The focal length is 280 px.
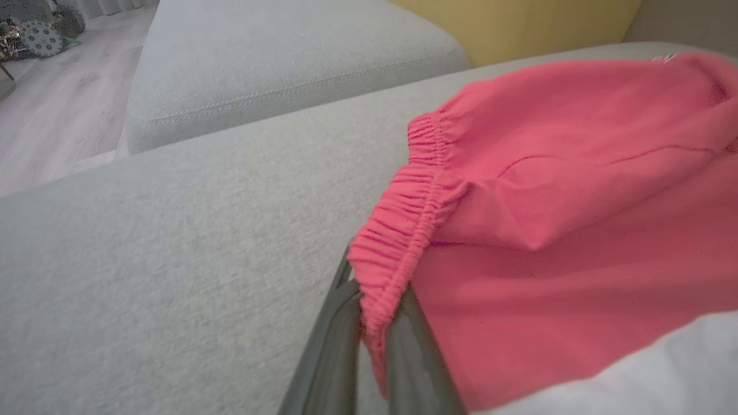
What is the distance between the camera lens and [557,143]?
5.23 inches

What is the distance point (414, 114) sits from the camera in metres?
0.231

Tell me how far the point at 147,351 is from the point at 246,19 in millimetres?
566

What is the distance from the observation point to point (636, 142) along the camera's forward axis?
0.409ft

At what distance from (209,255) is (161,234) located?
3.9 cm

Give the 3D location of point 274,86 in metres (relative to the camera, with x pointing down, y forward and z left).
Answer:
(-0.183, 0.382, 0.129)

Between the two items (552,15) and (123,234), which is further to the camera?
(552,15)

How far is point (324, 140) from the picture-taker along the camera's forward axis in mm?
214

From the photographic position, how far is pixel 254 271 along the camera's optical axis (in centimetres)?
13.7

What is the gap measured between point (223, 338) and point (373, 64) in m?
0.417

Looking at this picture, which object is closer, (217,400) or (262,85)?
(217,400)

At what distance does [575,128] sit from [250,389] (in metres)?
0.184

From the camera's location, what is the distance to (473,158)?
0.466ft

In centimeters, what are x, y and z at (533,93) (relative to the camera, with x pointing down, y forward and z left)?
(-6.4, 13.9, -8.3)

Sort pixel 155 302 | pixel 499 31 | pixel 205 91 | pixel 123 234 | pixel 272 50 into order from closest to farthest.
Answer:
1. pixel 155 302
2. pixel 123 234
3. pixel 205 91
4. pixel 272 50
5. pixel 499 31

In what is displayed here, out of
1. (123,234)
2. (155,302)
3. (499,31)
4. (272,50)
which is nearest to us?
(155,302)

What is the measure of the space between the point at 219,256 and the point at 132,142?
0.355 m

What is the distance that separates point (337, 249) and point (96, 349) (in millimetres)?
113

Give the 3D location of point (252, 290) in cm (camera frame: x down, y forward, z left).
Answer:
(3.3, 13.0, 5.4)

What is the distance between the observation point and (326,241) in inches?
5.75

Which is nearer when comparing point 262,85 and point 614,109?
point 614,109

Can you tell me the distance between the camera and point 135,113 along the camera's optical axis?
14.18 inches

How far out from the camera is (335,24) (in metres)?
0.463
